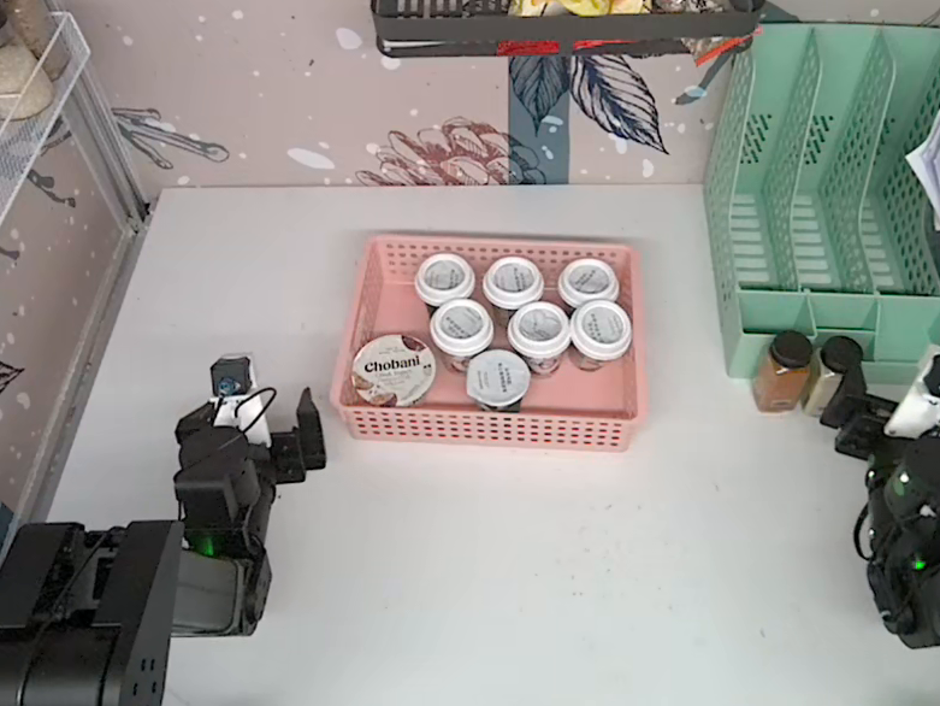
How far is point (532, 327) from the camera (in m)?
1.018
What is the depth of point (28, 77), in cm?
84.3
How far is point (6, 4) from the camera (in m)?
0.855
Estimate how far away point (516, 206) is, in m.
1.249
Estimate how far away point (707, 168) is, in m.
1.238
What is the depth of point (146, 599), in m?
0.480
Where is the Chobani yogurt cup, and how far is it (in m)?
(394, 370), 0.994 m
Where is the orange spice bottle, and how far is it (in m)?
(773, 390), 0.977 m
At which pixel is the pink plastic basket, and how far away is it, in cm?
(459, 340), 99.3 cm
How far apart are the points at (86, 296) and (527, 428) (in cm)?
65.3
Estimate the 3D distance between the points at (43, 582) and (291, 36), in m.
0.762
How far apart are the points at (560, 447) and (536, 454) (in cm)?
2.9
